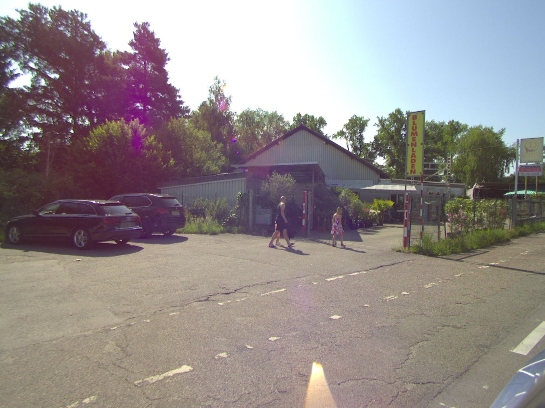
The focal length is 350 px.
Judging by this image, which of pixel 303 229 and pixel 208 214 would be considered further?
pixel 208 214

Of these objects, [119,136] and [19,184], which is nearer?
[19,184]

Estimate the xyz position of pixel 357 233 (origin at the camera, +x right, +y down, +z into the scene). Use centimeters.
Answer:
(405, 138, 1682)

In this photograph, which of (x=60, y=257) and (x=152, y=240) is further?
(x=152, y=240)

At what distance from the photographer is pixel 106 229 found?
9870mm

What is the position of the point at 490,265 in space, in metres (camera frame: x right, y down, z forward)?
(5.44, 1.47, 9.00)

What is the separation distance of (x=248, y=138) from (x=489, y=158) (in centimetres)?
3182

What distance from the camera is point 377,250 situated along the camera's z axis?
1144cm

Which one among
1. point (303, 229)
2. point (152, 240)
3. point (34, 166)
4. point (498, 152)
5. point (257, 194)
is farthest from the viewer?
point (498, 152)

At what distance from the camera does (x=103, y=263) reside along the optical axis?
823 cm

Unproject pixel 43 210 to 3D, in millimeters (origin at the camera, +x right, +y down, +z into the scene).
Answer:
(-7377, 206, 10756)

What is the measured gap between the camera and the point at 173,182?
65.8 ft

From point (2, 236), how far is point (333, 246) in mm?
11477

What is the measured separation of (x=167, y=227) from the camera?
1309 centimetres

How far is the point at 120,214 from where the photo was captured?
10.2 meters

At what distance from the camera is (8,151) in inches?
979

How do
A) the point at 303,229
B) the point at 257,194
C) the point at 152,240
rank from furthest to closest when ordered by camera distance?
the point at 257,194 → the point at 303,229 → the point at 152,240

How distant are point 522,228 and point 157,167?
63.5 feet

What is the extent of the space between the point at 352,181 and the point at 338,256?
23.0 meters

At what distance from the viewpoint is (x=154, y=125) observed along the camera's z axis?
1119 inches

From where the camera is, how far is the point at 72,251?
9.62m

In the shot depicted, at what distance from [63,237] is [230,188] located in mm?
10055

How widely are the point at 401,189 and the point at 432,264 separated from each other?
64.7 feet
